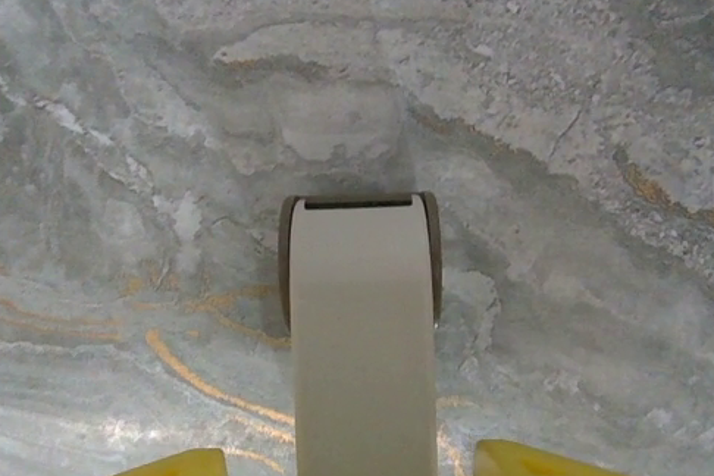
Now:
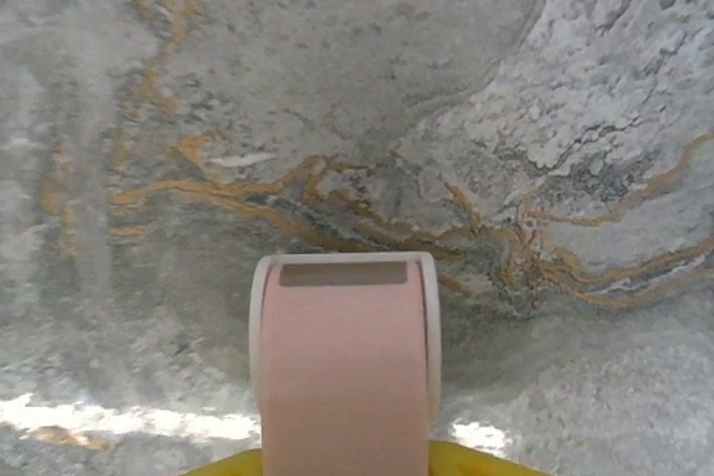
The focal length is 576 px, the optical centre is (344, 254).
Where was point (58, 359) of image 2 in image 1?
out of view
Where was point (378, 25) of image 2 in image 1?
out of view
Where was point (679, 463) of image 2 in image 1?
out of view
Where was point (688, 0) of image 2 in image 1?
out of view
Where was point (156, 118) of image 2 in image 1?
out of view
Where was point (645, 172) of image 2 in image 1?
out of view
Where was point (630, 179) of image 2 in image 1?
out of view
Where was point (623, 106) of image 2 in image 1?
out of view
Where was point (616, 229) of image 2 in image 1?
out of view
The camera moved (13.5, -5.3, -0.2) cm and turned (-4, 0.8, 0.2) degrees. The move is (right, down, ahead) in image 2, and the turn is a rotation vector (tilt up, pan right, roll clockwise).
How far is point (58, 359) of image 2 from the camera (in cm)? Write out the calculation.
In image 1: out of view, so can't triangulate
Depth by eye ≈ 11.1 cm
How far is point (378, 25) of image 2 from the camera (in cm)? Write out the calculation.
In image 1: out of view, so can't triangulate
Depth by eye ≈ 9.3 cm
